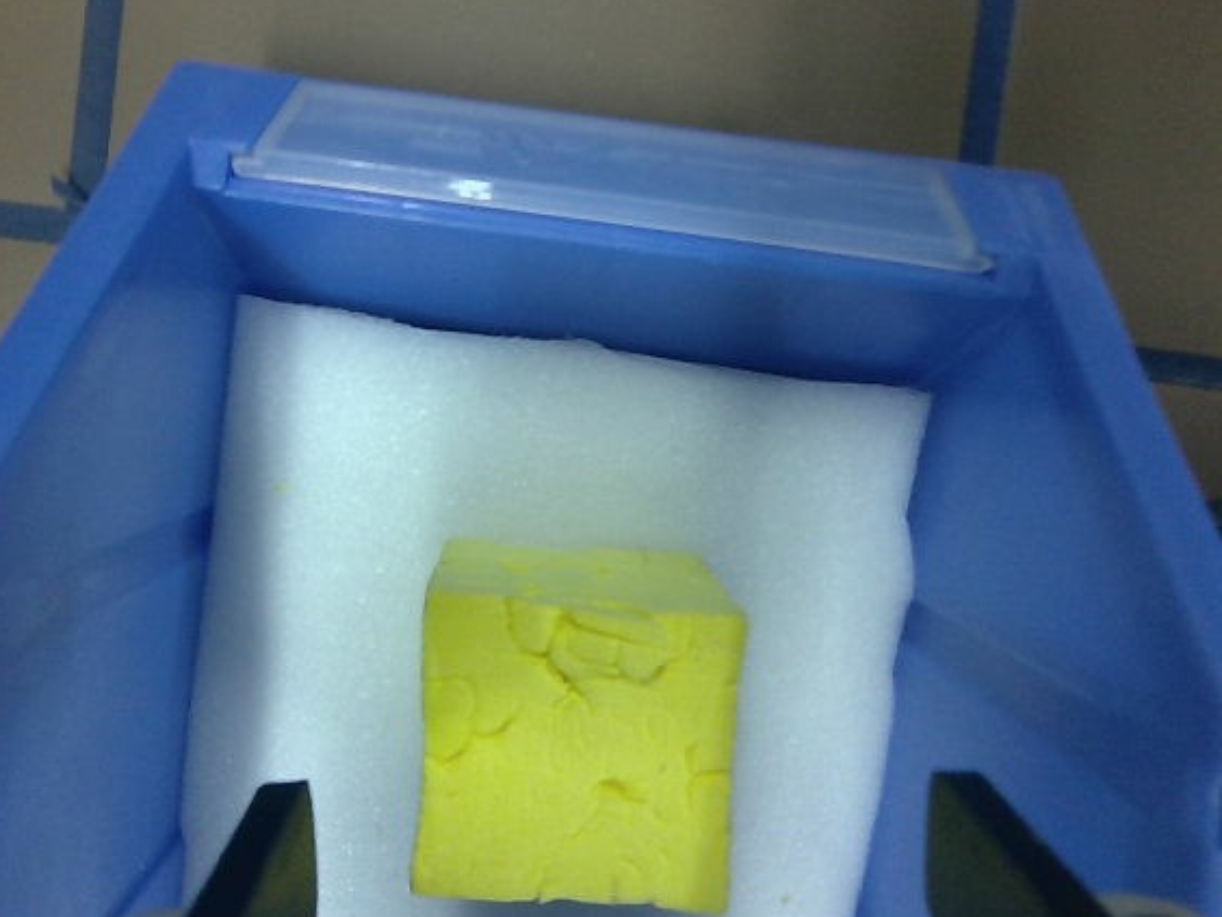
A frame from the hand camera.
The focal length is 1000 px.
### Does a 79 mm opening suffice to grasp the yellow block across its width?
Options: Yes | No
Yes

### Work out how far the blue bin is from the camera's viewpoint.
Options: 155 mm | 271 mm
155 mm

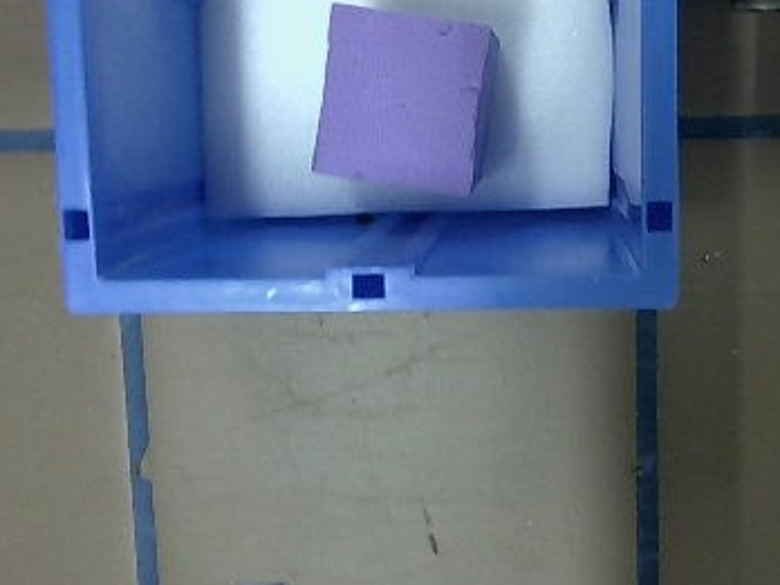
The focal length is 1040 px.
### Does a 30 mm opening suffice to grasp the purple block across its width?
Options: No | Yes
No

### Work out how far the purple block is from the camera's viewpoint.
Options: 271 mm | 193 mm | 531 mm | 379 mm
379 mm

